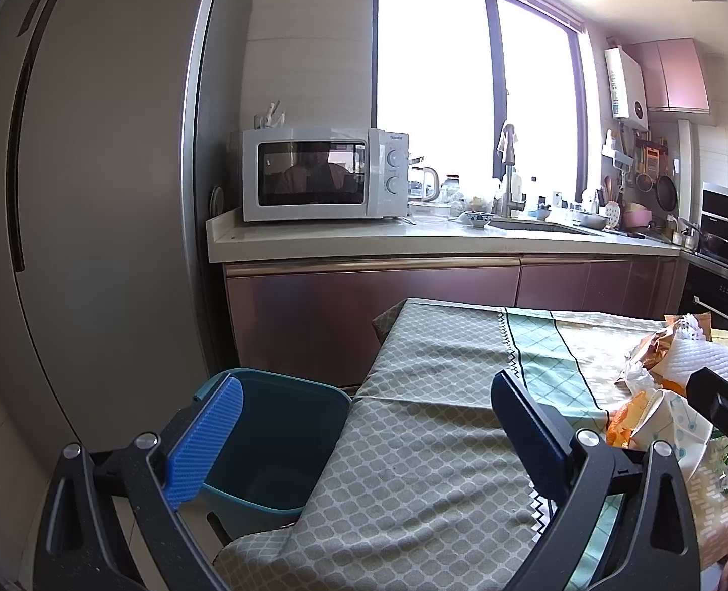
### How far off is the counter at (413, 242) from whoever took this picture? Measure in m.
approximately 0.687 metres

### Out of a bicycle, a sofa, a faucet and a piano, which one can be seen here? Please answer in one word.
Faucet

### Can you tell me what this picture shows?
A gripper with two jaws reaches over a kitchen scene with a cloth-covered table, an open bin, and a counter holding a microwave beneath a bright window.

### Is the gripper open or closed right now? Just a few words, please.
It's wide open

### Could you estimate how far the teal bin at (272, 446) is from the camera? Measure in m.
approximately 0.433 metres

